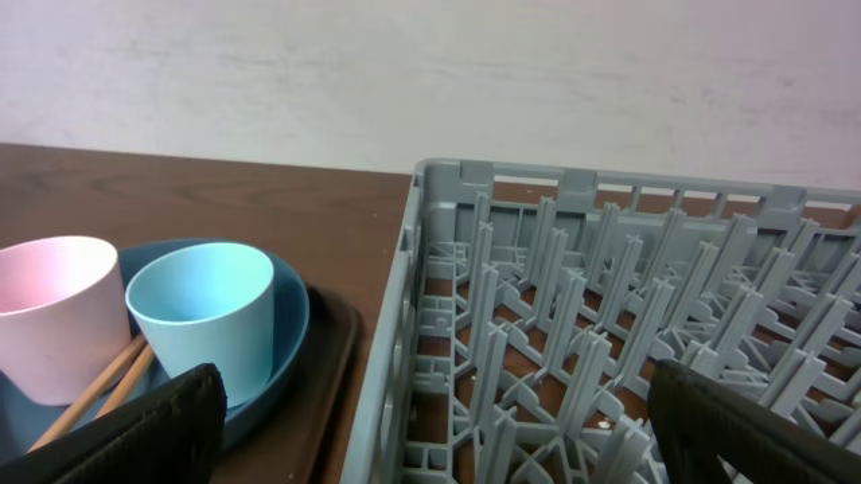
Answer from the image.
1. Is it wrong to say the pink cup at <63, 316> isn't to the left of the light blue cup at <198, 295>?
Yes.
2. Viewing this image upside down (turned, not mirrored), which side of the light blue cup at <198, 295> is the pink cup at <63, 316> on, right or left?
Right.
